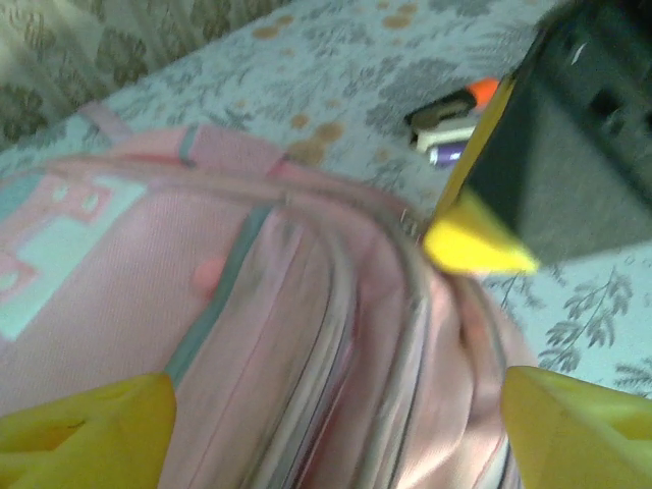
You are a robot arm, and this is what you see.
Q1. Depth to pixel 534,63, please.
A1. About 102 millimeters

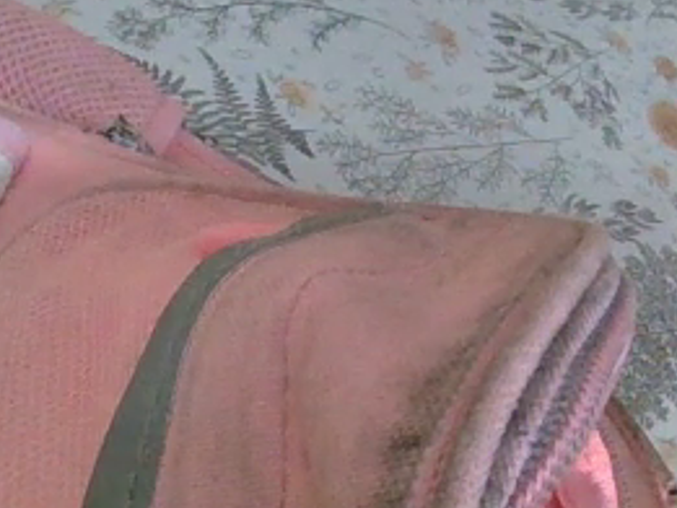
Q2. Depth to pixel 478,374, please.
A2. About 93 millimeters

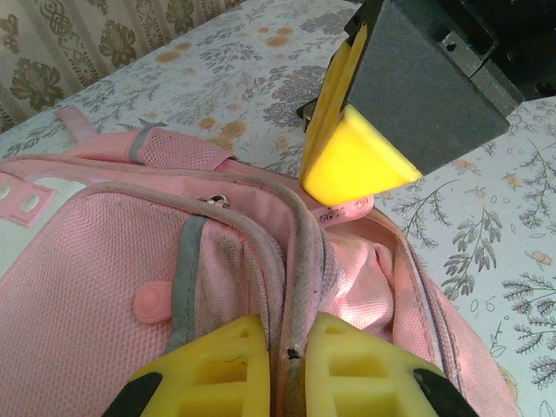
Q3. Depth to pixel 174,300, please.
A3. About 111 millimeters

